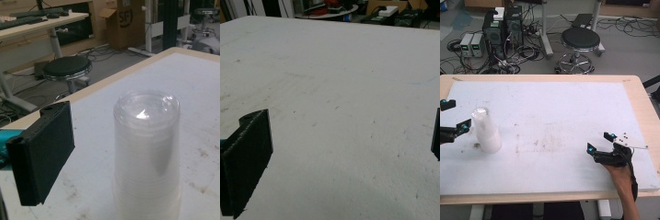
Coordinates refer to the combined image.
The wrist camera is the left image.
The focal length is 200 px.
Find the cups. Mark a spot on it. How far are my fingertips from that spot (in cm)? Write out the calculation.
Where the fingertips would meet: at (150, 123), depth ≈ 11.4 cm
Cups: at (147, 151), depth ≈ 14.5 cm
Forward = object depth − fingertip depth = 14.5 − 11.4 = 3.1 cm
Right of the fingertips ≈ 0.1 cm
Down from the fingertips ≈ 2.3 cm
Distance = √(forward² + right² + down²) = √(3.1² + 0.1² + 2.3²) = 3.9 cm
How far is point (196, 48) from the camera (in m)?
2.094
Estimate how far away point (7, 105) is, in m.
1.724
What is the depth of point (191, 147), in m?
0.360
